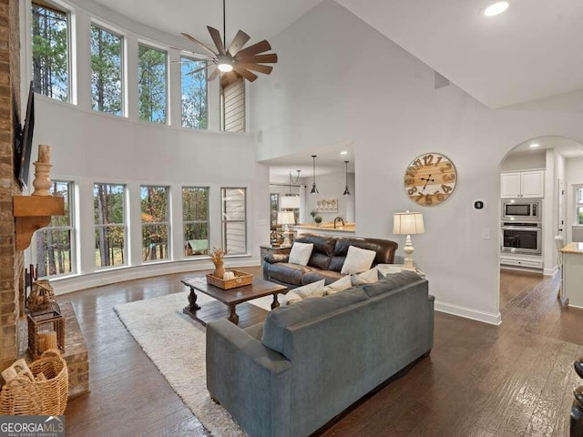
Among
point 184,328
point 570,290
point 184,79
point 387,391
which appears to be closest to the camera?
point 387,391

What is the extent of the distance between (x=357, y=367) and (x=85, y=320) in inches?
149

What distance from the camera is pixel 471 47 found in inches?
97.4

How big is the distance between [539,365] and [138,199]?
7061 mm

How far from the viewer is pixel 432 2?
75.6 inches

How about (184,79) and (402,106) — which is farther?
(184,79)

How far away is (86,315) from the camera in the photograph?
4.32 metres

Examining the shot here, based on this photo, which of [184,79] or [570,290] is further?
[184,79]

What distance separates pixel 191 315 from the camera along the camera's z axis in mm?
4211

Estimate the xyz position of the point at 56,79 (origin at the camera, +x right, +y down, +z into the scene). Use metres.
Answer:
(-4.17, -2.46, 5.38)

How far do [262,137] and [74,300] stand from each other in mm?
5256

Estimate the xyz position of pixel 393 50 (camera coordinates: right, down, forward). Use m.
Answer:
(1.64, -2.69, 4.86)

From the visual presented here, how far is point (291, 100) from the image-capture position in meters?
6.86

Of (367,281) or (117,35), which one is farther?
(117,35)

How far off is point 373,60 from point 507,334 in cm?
452

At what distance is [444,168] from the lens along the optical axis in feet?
14.4

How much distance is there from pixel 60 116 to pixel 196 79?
3228mm

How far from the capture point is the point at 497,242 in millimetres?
3951

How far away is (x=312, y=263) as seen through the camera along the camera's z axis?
552 centimetres

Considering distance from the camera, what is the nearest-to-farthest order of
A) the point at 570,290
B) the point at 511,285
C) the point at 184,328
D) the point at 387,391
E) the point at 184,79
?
the point at 387,391 < the point at 184,328 < the point at 570,290 < the point at 511,285 < the point at 184,79

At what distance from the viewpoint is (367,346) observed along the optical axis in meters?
2.31

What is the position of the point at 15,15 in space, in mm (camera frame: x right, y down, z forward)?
(-2507, -1846, 2756)

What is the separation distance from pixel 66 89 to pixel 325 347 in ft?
21.1
